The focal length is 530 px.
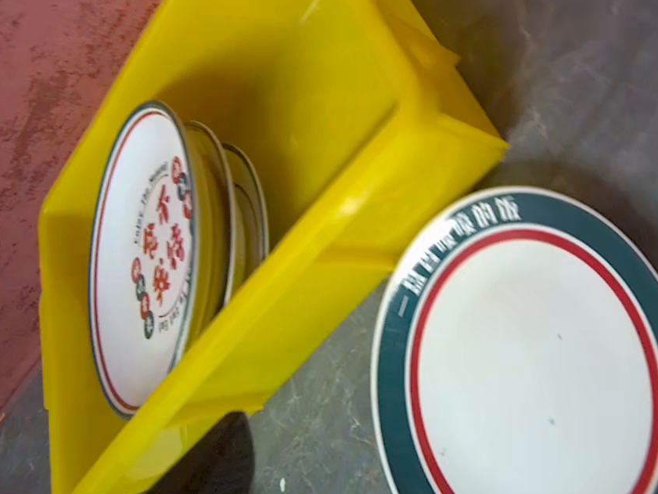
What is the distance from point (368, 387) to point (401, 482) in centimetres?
6.1

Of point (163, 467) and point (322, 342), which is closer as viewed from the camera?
point (322, 342)

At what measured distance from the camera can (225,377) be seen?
34.5cm

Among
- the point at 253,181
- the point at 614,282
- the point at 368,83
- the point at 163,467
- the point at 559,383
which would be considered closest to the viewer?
the point at 614,282

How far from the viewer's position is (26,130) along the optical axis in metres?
0.50

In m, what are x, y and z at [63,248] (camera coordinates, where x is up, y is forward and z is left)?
(0.005, 0.505, 0.206)

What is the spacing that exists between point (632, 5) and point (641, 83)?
40 millimetres

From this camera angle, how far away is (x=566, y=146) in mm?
253

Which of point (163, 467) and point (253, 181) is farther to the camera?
point (163, 467)

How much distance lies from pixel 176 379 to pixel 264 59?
23.9 cm

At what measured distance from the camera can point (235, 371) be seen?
346mm

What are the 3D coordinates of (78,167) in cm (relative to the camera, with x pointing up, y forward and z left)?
(6.4, 48.4, 19.3)

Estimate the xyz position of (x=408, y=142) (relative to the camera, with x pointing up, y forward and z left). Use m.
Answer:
(0.040, 0.217, -0.033)

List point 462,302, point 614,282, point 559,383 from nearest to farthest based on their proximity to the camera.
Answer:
point 614,282 → point 559,383 → point 462,302

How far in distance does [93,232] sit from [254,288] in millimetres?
250

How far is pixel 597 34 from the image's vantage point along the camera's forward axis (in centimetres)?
24.0

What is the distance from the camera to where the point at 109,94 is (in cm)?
44.1

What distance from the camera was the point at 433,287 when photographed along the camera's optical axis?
0.30 m

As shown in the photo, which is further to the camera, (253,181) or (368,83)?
(253,181)

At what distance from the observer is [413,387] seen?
310 mm

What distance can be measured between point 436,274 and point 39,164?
39.3 centimetres

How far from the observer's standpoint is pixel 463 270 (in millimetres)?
289

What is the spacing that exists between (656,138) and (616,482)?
0.475ft
